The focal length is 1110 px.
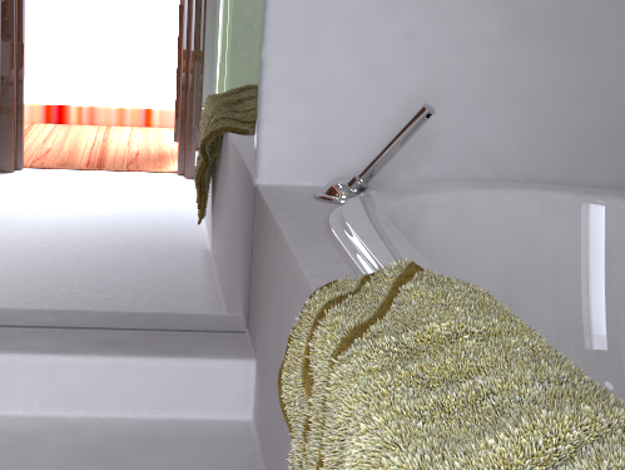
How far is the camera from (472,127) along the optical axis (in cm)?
238

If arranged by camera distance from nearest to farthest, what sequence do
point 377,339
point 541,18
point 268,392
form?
point 377,339, point 268,392, point 541,18

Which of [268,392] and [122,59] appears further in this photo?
[122,59]

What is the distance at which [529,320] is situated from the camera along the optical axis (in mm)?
2268

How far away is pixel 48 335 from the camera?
2290mm

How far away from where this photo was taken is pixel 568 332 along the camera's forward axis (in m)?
2.27

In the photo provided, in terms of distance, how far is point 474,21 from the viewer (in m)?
2.33

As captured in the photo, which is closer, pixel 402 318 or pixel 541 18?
pixel 402 318

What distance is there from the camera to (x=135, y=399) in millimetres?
2221

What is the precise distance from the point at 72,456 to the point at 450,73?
1091mm

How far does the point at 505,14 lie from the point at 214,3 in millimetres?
605

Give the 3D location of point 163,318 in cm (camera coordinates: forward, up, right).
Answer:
(236, -18, -32)

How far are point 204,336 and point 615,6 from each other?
110 cm

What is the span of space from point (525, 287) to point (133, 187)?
818mm

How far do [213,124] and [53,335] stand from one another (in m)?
0.55

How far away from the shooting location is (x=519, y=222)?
2277 mm

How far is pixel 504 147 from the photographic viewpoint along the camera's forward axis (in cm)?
240

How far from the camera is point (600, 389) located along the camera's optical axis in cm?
108

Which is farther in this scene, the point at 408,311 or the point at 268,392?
the point at 268,392

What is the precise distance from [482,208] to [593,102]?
0.37 metres

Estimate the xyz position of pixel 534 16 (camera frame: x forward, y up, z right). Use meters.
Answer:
(2.35, 0.45, 0.46)

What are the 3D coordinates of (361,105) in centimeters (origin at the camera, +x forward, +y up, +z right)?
(234, 27, 10)

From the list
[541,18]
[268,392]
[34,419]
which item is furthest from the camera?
[541,18]
